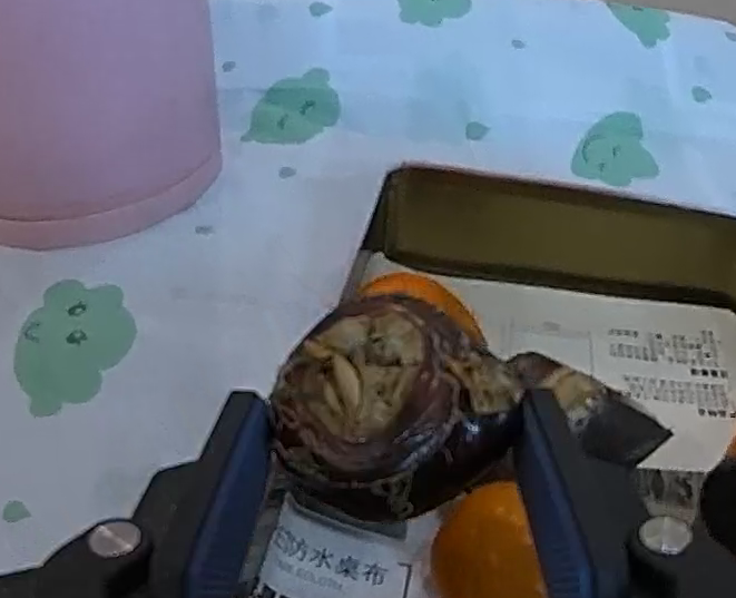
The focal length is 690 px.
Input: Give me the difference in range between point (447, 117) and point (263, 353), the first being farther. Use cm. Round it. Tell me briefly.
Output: Around 14 cm deeper.
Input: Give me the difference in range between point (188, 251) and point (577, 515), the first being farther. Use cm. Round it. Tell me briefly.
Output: Around 18 cm deeper.
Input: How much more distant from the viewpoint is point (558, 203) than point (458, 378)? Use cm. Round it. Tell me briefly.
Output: Just about 12 cm.
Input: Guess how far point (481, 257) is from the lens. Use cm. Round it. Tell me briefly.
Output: Looks like 25 cm.
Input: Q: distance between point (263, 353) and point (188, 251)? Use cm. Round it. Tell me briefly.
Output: That's roughly 7 cm.
